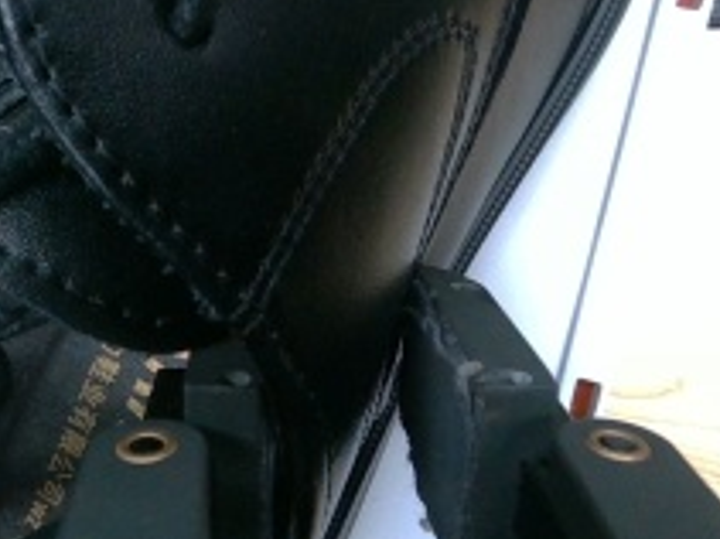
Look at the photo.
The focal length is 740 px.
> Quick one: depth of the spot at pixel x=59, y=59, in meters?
0.069 m
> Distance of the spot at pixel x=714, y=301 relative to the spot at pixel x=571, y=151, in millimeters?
188 mm
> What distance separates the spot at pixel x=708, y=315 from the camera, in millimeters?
314 mm
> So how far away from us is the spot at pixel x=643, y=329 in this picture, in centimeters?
31.8 cm
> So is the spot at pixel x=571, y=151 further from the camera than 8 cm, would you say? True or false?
true
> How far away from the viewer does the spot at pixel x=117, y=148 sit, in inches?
3.1 in
